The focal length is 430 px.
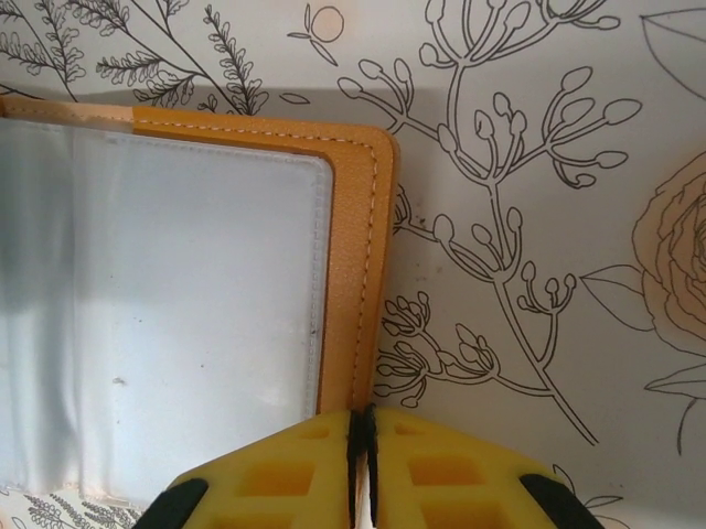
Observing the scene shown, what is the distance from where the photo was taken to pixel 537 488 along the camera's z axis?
0.195ft

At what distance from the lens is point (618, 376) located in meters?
0.08

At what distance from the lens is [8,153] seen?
99 mm

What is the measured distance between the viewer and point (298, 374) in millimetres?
93

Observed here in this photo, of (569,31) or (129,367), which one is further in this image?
(129,367)

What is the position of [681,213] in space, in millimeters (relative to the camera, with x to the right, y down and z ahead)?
(58, -9, 77)

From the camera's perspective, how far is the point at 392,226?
0.279 feet

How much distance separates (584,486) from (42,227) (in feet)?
0.44

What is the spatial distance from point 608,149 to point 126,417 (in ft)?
0.40

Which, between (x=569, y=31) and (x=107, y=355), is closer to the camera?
(x=569, y=31)

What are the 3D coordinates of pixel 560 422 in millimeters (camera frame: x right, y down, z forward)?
(42, 33, 88)

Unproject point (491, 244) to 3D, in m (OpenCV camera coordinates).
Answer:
(0.027, -0.004, 0.086)

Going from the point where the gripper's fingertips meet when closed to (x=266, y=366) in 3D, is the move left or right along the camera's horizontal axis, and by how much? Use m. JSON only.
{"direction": "left", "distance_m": 0.021}

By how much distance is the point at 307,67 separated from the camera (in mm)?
89

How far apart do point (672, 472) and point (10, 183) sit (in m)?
0.16

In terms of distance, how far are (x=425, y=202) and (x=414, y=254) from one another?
0.01 metres

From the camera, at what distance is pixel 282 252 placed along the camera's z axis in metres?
0.09

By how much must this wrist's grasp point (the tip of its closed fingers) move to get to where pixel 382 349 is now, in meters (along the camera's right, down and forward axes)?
(0.005, -0.017, 0.002)

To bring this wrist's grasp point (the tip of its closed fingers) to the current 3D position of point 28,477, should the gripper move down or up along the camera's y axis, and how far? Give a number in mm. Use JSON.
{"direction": "down", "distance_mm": 21}

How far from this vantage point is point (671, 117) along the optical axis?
7.5 cm

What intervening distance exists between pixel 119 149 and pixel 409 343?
0.08 metres

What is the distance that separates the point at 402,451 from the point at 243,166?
6.1cm

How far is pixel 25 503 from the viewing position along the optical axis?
0.434ft

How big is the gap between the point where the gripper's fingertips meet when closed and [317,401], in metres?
0.01
